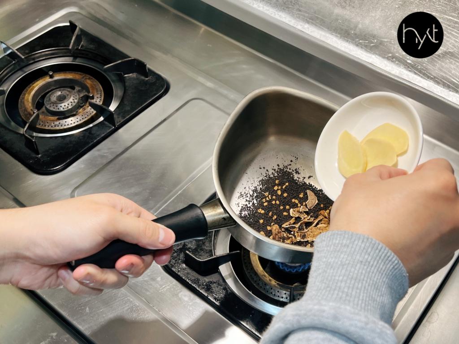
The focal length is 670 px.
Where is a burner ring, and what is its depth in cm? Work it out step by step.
Position in the image: (62, 107)
Edges: (19, 108), (102, 91)
Size in the image = sqrt((102 - 19)**2 + (108 - 91)**2) = 85 px
Physical size ~ 10.3 cm
Distance = focal length * physical size / size in the image = 670 * 10.3 / 85 = 81.2 cm
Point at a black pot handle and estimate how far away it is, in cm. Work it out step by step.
Position in the image: (173, 221)
Edges: (71, 268), (205, 216)
Size in the image = sqrt((205 - 71)**2 + (268 - 216)**2) = 144 px
Physical size ~ 13.3 cm
Distance = focal length * physical size / size in the image = 670 * 13.3 / 144 = 61.9 cm
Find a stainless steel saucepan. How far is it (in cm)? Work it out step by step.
Position in the image: (240, 169)
Edges: (72, 268), (318, 97)
Size in the image = sqrt((318 - 72)**2 + (268 - 97)**2) = 300 px
Physical size ~ 32.1 cm
Distance = focal length * physical size / size in the image = 670 * 32.1 / 300 = 71.7 cm
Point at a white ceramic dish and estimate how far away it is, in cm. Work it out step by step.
Position in the image: (360, 127)
Edges: (314, 165), (412, 106)
Size in the image = sqrt((412 - 314)**2 + (165 - 106)**2) = 114 px
Physical size ~ 11.6 cm
Distance = focal length * physical size / size in the image = 670 * 11.6 / 114 = 68.2 cm
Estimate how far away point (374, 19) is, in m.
0.787
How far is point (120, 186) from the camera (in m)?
0.752
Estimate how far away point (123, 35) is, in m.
0.898
